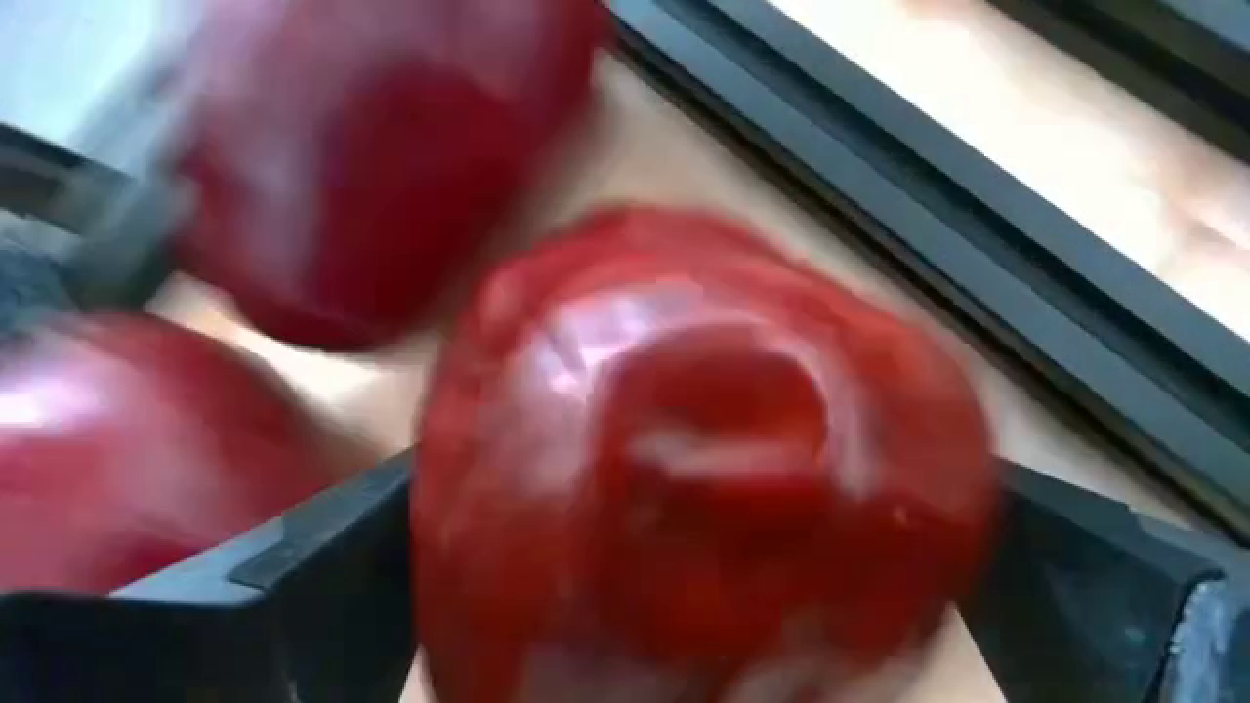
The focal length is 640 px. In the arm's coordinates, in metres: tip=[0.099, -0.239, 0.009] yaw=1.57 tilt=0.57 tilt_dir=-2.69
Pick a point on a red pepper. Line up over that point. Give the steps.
Red pepper: pixel (704, 491)
Going straight down, the gripper lands at: (699, 461)
Gap right in the image ≈ 0.009 m
Gap up in the image ≈ -0.002 m
Image right, in the arm's axes = (cos(yaw), sin(yaw)) = (cos(1.57), sin(1.57)) = (0.001, 1.000)
Image up, in the arm's axes = (-sin(yaw), cos(yaw)) = (-1.000, 0.001)
Move = gap right × image right + gap up × image up = 0.009 × (0.001, 1.000) + (-0.002) × (-1.000, 0.001) = (0.002, 0.009) m
Goal = tip + move = (0.099, -0.239) + (0.002, 0.009) = (0.101, -0.230) m
Distance to move = √(0.002² + 0.009²) = 0.009 m
Lined up before the move (within 0.02 m)? 0.009 < 0.02, so yes
